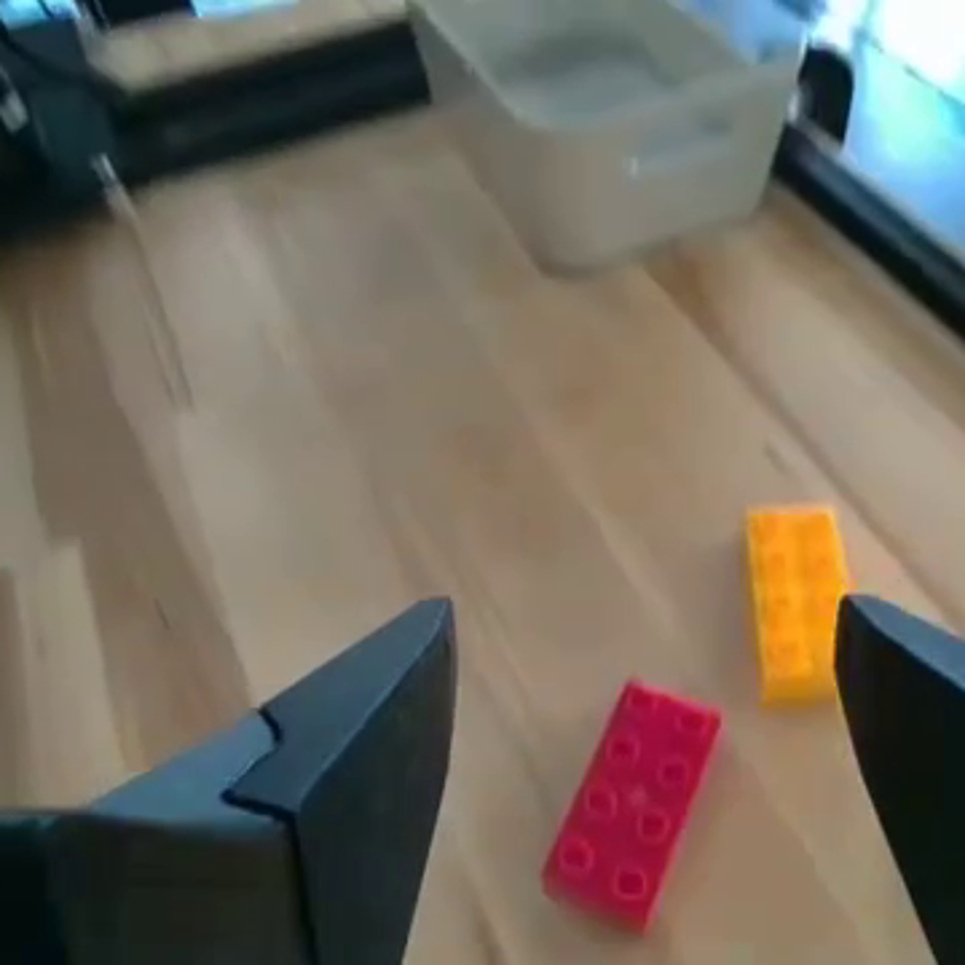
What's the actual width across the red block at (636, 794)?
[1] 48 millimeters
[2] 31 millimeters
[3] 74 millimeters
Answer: 2
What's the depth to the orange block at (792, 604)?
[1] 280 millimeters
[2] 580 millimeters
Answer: 1
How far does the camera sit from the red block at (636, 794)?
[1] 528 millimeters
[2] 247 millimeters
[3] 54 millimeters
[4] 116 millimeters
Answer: 2
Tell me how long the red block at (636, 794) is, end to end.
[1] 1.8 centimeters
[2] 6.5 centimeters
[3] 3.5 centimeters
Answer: 2
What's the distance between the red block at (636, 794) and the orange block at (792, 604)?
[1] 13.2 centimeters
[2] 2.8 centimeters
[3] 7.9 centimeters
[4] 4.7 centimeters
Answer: 3
